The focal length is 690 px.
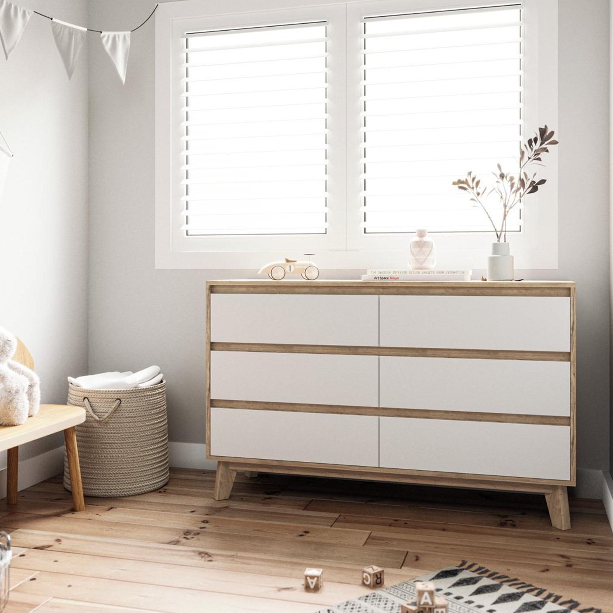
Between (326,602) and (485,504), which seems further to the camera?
(485,504)

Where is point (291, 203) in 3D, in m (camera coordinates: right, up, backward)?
(-0.06, 0.44, -2.97)

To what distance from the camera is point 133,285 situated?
3.17 meters

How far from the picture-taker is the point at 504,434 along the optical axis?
234 cm

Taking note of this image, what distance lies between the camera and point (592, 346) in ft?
8.61

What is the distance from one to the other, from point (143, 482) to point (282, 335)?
32.6 inches

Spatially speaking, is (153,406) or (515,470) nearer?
(515,470)

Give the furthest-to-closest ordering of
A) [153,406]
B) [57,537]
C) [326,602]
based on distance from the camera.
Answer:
[153,406]
[57,537]
[326,602]

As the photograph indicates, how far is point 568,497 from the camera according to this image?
2.59m

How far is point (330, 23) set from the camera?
2.90 metres

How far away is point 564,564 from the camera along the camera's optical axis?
201cm

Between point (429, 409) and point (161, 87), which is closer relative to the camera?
point (429, 409)

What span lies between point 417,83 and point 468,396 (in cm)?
129

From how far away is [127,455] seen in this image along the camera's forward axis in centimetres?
271

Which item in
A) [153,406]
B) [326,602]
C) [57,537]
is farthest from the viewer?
[153,406]

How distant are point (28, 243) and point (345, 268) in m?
1.29

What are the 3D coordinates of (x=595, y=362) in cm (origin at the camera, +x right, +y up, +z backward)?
(110, -21, -262)

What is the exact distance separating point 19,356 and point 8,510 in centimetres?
57

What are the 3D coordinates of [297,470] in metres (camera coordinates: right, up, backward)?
(-0.03, -0.61, -2.57)

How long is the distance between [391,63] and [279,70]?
0.48 meters

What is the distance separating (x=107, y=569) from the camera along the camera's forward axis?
2.00m

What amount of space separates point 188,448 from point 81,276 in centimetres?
92

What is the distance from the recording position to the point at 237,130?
9.95 feet
